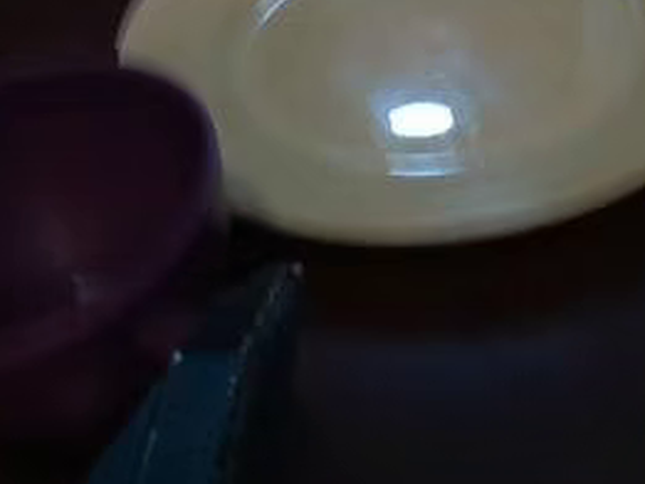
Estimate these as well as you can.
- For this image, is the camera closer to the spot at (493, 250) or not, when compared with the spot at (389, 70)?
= yep
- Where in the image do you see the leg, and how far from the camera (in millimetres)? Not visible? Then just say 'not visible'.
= not visible
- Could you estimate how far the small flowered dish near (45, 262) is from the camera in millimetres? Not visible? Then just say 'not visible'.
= not visible
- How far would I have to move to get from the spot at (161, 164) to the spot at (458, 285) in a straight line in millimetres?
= 82
